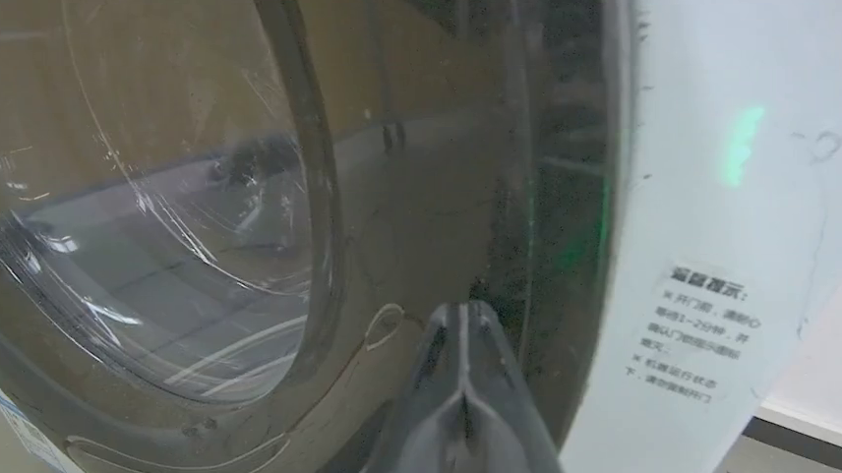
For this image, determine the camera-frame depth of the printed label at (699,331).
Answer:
The printed label at (699,331) sits about 16.6 centimeters away.
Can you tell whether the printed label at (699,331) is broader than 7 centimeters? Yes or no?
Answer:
No.
